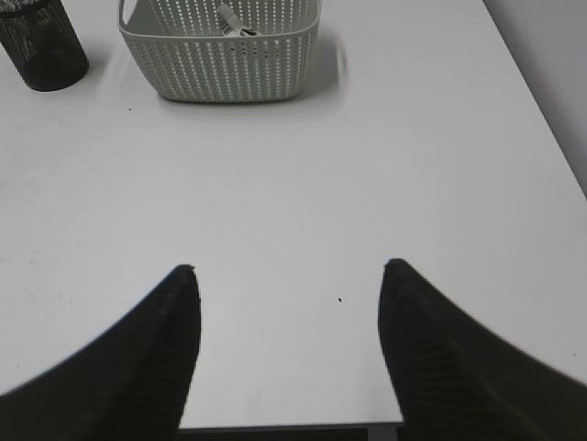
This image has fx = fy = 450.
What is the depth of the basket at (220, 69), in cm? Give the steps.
Real size ≈ 18.1 cm
Edges: (130, 51), (310, 51)
Size in pixels = 310 − 130 = 180 px
Depth = focal length × real size ÷ size in pixels = 450 × 18.1 ÷ 180 = 45.3 cm
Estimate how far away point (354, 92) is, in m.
0.510
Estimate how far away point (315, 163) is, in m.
0.445
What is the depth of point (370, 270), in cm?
37.0
